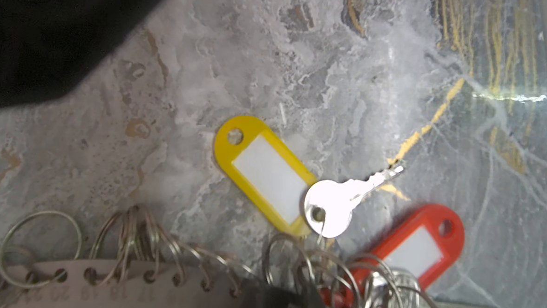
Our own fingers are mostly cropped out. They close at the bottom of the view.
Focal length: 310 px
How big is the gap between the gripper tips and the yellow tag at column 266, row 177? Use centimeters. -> 3.9 centimeters
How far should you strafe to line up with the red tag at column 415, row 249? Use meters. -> right 0.049 meters
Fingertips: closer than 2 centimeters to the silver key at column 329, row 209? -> no
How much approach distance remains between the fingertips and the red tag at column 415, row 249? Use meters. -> 0.020 meters
